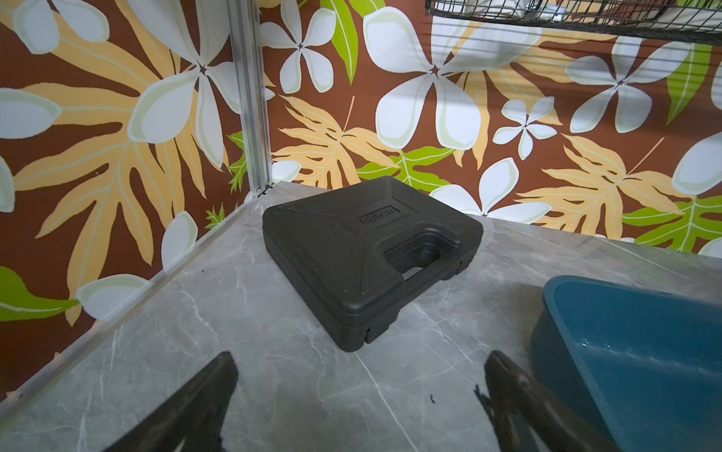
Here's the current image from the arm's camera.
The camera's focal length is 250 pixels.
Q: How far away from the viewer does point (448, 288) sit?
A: 12.7 inches
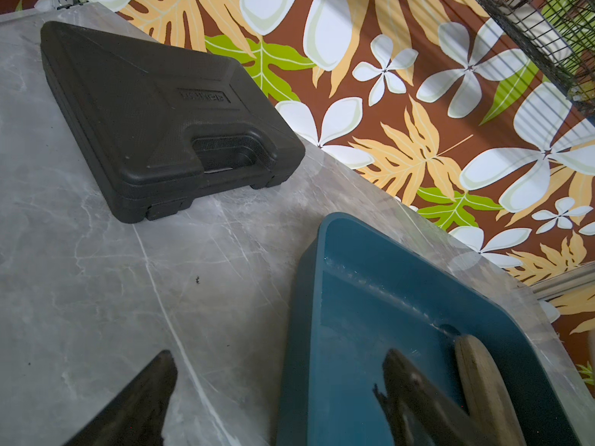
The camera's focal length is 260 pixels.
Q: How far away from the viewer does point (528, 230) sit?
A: 25.2 inches
